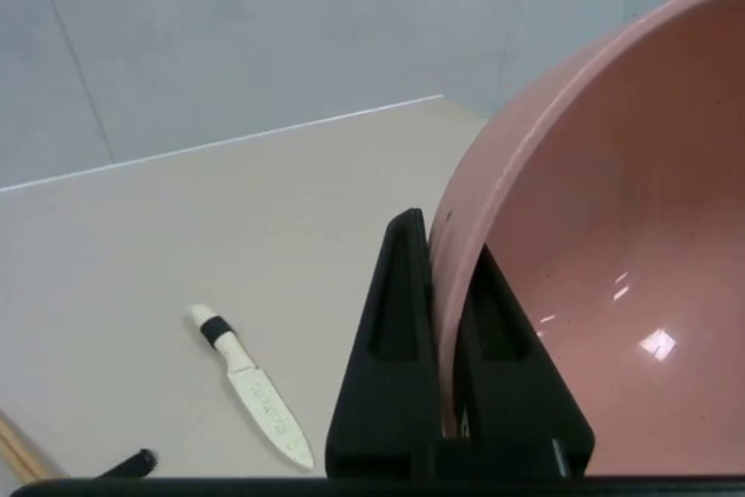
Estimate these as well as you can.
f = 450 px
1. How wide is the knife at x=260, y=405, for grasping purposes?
27 millimeters
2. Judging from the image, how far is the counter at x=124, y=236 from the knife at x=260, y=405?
349 millimeters
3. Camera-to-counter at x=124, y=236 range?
582 millimeters
